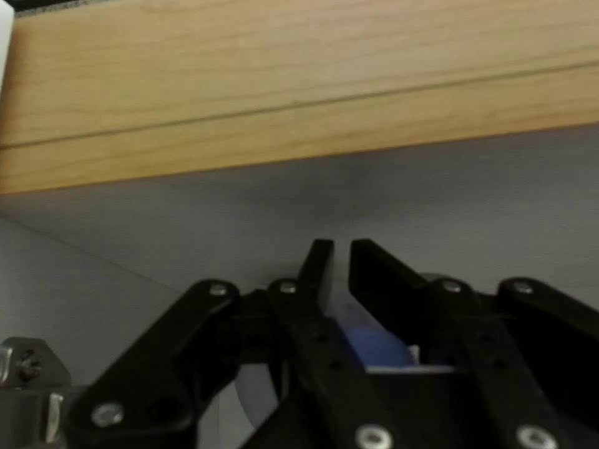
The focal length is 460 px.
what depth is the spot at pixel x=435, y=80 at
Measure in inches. 5.0 in.
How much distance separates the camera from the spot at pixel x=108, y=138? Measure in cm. 13.5 cm.
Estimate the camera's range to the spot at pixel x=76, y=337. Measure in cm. 18.8 cm.
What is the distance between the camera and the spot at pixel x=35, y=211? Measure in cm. 14.8 cm.
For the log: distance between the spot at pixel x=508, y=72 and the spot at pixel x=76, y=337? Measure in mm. 185 mm.
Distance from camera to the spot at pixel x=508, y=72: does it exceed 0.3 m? No.
